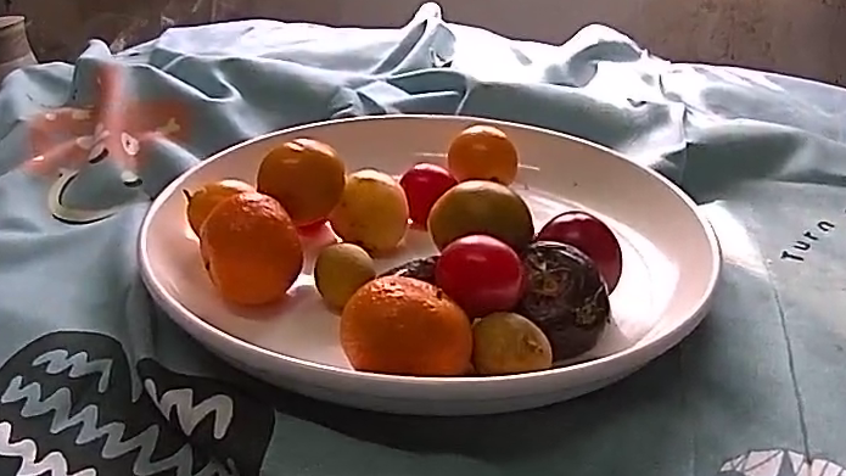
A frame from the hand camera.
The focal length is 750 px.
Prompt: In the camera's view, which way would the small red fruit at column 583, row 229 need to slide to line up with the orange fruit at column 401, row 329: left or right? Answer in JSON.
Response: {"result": "left"}

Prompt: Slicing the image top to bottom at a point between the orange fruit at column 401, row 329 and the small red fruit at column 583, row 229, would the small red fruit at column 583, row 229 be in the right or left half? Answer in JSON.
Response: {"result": "right"}

